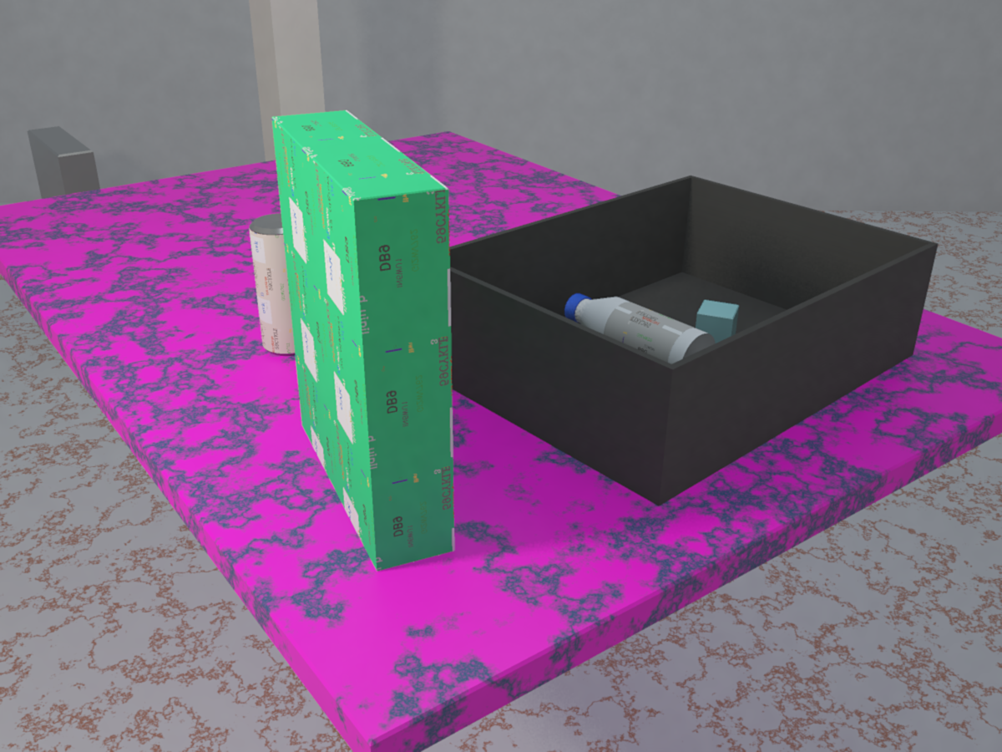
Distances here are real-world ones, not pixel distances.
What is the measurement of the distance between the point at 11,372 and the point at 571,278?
1.972m

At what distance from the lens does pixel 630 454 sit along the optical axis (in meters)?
0.777

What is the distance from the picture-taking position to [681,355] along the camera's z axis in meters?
0.912

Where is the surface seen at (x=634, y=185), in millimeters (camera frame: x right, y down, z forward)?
(496, -707, 3689)

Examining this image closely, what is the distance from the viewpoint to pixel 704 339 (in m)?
0.925

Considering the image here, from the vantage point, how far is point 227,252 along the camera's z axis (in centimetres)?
124.9

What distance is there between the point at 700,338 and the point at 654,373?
206 millimetres

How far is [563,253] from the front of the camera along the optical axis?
1038 millimetres

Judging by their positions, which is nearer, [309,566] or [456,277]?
[309,566]

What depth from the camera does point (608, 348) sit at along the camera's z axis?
75.9 centimetres

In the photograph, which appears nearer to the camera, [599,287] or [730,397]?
[730,397]

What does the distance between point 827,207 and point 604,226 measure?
9.584ft

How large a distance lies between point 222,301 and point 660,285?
503 mm

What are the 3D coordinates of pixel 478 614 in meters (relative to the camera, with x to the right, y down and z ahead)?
(-0.015, 0.159, 0.660)

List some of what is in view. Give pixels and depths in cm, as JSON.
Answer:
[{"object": "block", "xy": [717, 319], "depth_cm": 99.7}]

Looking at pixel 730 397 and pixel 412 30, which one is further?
pixel 412 30

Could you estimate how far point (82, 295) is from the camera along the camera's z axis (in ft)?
3.694

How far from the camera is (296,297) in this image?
2.580ft
